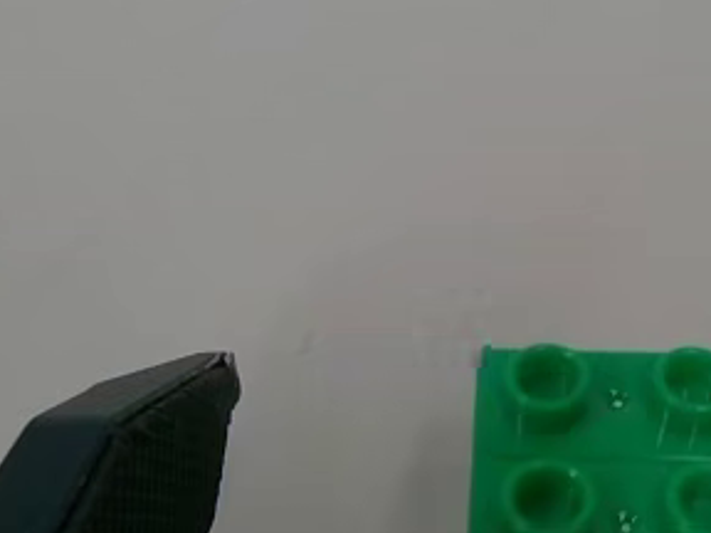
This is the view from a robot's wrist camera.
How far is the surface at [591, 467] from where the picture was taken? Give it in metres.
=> 0.104 metres
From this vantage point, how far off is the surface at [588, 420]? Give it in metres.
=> 0.108 metres
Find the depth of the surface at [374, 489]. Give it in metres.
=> 0.137 metres
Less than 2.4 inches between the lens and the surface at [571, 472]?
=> no
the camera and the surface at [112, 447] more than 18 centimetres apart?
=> no
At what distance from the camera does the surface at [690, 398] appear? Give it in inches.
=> 4.3 inches
